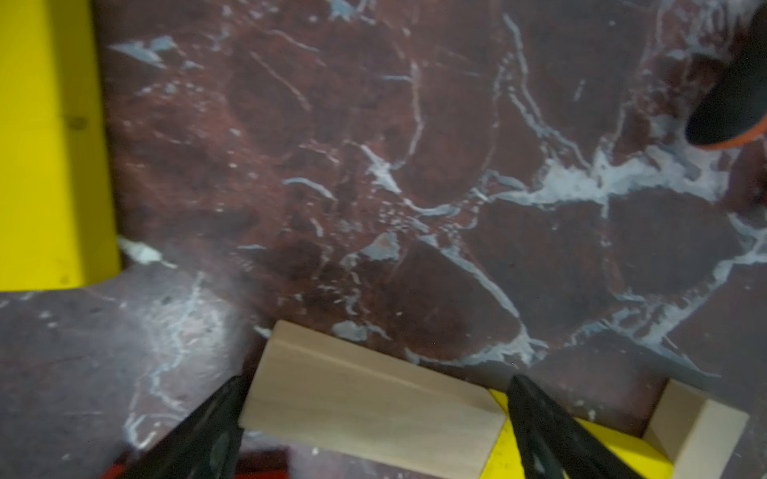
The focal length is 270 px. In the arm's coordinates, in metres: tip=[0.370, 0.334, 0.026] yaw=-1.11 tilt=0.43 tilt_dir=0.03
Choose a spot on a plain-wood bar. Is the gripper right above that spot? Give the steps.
Plain-wood bar: at (370, 411)
Going straight down, the gripper lands at: (379, 388)
Error right in the picture ~ -0.004 m
Error up in the picture ~ -0.004 m
Picture right, in the arm's axes = (cos(yaw), sin(yaw)) = (cos(-1.11), sin(-1.11)) = (0.445, -0.896)
Picture up, in the arm's axes = (-sin(yaw), cos(yaw)) = (0.896, 0.445)
Move = error right * picture right + error up * picture up = -0.004 * (0.445, -0.896) + (-0.004) * (0.896, 0.445) = (-0.005, 0.002) m
New position = tip + move = (0.370, 0.334) + (-0.005, 0.002) = (0.365, 0.336) m
Length of the move = sqrt((-0.005)**2 + 0.002**2) = 0.005 m
Lined up (within 0.02 m)? 0.005 < 0.02, so yes
